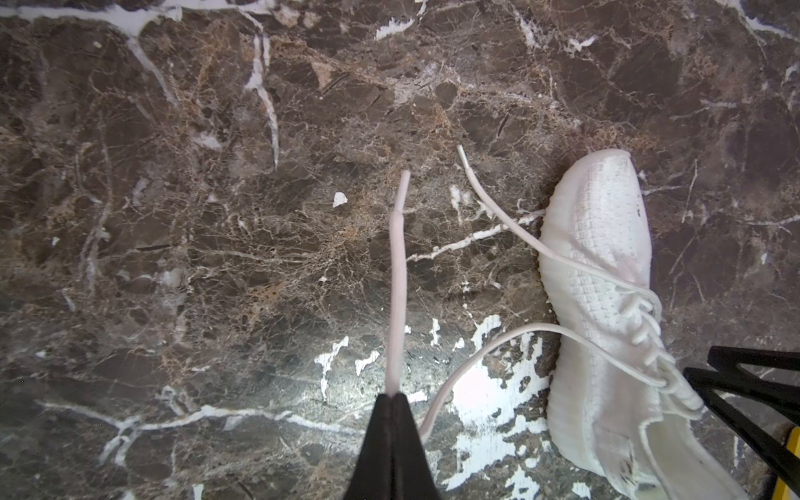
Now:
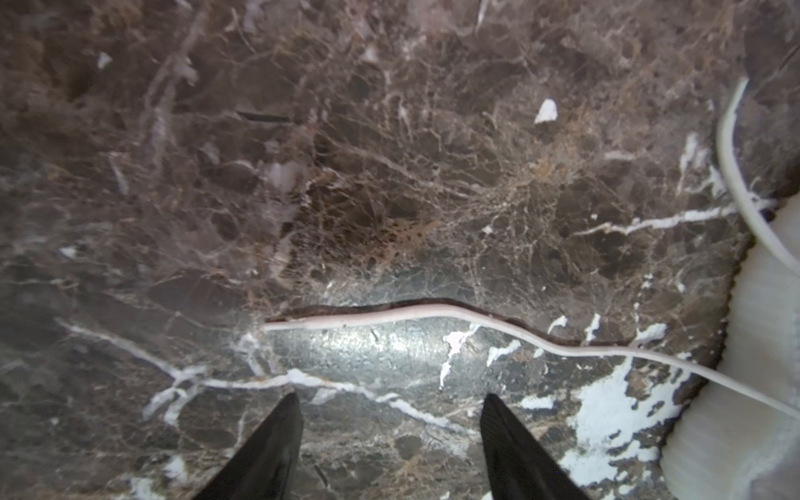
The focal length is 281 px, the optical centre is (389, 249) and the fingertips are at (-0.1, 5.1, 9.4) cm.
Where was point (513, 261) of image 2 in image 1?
[351, 295]
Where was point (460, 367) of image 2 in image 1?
[335, 380]
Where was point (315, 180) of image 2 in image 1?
[193, 275]
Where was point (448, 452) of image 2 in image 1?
[349, 453]
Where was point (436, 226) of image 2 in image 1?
[284, 285]
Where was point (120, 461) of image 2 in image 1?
out of view
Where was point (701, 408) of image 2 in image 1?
[557, 375]
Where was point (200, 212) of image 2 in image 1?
[122, 311]
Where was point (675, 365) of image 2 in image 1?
[524, 345]
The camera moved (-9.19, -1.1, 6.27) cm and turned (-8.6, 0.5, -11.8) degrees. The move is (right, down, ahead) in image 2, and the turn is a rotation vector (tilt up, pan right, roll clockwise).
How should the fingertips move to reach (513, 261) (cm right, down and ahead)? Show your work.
In image 1: (351, 295)
Lens distortion: small
Corrected for the turn = (351, 295) rotated by (8.6, -0.5, 11.8) degrees = (345, 244)
Shift in x = 345 - 513 = -168 px
Pixels from centre = 345 - 389 = -44 px
Depth = (focal length * move right - pixels from centre * move ahead) / shift = (281 * (-9.19) - (-44) * 6.27) / (-168) = (-2582.39 - (-275.88)) / (-168) = -2306.51 / (-168) = 13.7 cm
Right of the camera = (x - centre x) * depth / focal length = (513 - 389) * 13.7 / 281 = 6.0 cm
Down from the camera = (y - centre y) * depth / focal length = (261 - 249) * 13.7 / 281 = 0.6 cm
From the fingertips = (right, down, depth) - fingertips = (6.0, 0.6, 13.7) - (-0.1, 5.1, 9.4) = (6.1, -4.5, 4.3) cm
Between the fingers? no
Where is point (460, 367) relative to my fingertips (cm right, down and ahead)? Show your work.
In image 1: (335, 380)
Lens distortion: small
Corrected for the turn = (335, 380) rotated by (8.6, -0.5, 11.8) degrees = (315, 319)
Shift in x = 315 - 460 = -145 px
Pixels from centre = 315 - 389 = -74 px
Depth = (focal length * move right - pixels from centre * move ahead) / shift = (281 * (-9.19) - (-74) * 6.27) / (-145) = (-2582.39 - (-463.98)) / (-145) = -2118.41 / (-145) = 14.6 cm
Right of the camera: about 3.7 cm
Down from the camera: about 5.7 cm
From the fingertips = (right, down, depth) - fingertips = (3.7, 5.7, 14.6) - (-0.1, 5.1, 9.4) = (3.8, 0.6, 5.2) cm
Between the fingers? no
